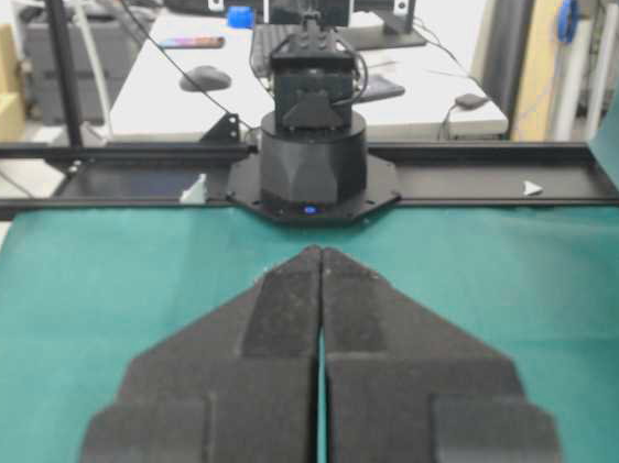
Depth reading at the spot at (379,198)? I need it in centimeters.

It's 82.2 cm away.

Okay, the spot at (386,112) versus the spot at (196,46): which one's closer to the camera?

The spot at (386,112) is in front.

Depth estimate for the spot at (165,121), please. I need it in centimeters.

The depth is 109.6 cm.

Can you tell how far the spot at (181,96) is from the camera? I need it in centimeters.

Depth: 120.3 cm.

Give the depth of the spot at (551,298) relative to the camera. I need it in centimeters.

It's about 67.1 cm away.

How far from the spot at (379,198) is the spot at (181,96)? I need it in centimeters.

Around 51.7 cm, point to point.

